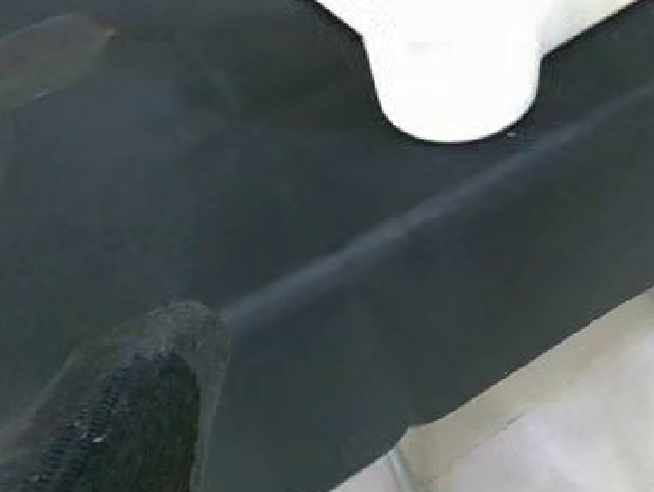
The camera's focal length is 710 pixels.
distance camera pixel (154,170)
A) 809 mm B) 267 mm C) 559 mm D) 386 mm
B
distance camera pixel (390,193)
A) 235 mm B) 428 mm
A
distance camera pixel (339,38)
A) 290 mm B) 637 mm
A
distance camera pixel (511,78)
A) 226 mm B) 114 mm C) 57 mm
A
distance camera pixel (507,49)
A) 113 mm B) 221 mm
B
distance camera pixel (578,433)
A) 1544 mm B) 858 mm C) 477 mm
B
